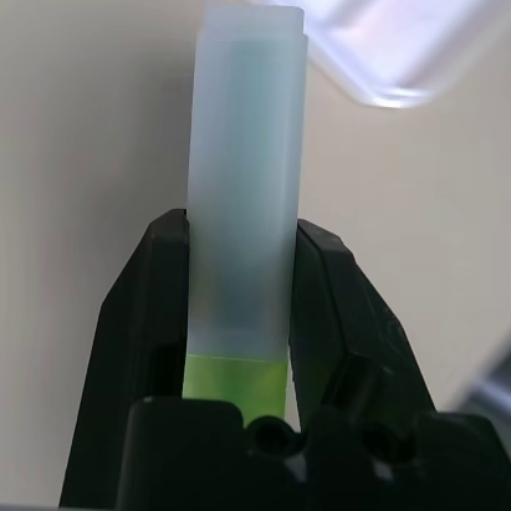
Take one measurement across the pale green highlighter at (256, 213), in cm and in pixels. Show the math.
Actual span ~ 2.4 cm
Endpoints: (188, 210), (296, 216)
Apparent span = sqrt((296 - 188)**2 + (216 - 210)**2) = 108 px
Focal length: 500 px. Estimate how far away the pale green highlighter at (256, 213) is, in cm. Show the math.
Depth = focal length * actual span / apparent span = 500 * 2.4 / 108 = 11.1 cm
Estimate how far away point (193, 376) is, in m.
0.109
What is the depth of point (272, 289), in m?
0.106
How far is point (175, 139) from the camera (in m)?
0.172
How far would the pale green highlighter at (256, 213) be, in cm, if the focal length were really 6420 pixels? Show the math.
Depth = focal length * actual span / apparent span = 6420 * 2.4 / 108 = 142.7 cm
